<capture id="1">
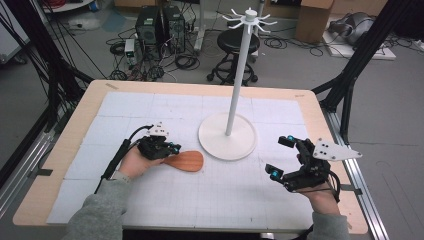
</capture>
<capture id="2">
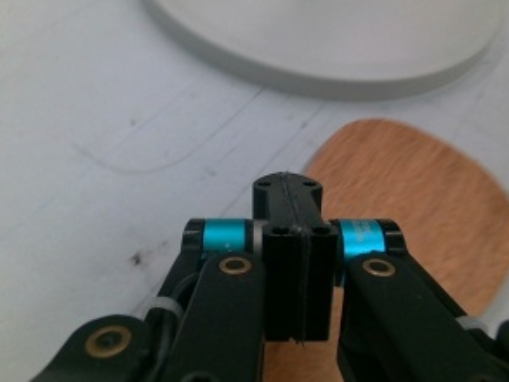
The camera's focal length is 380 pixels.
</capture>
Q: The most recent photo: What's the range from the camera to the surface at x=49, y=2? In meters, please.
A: 0.184
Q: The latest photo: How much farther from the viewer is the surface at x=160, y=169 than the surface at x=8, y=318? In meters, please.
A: 0.031
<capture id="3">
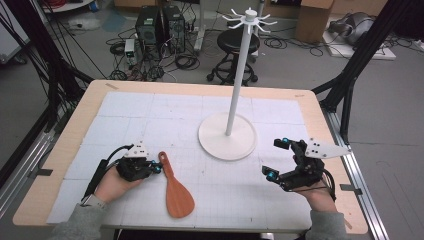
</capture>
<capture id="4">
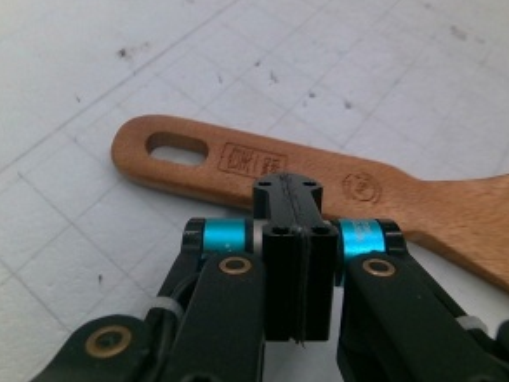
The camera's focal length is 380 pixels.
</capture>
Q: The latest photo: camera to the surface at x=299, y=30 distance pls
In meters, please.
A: 0.161
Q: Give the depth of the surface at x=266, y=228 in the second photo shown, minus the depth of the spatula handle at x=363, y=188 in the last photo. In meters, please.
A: -0.038
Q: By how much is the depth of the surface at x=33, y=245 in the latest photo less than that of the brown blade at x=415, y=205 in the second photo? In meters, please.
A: 0.033
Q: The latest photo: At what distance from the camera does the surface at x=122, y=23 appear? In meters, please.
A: 0.153
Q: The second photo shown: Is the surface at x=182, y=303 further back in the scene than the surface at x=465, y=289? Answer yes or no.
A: No.
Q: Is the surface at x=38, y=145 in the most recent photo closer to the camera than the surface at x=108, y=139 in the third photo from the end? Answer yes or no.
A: Yes.
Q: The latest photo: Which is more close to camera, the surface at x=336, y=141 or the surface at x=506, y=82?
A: surface at x=336, y=141
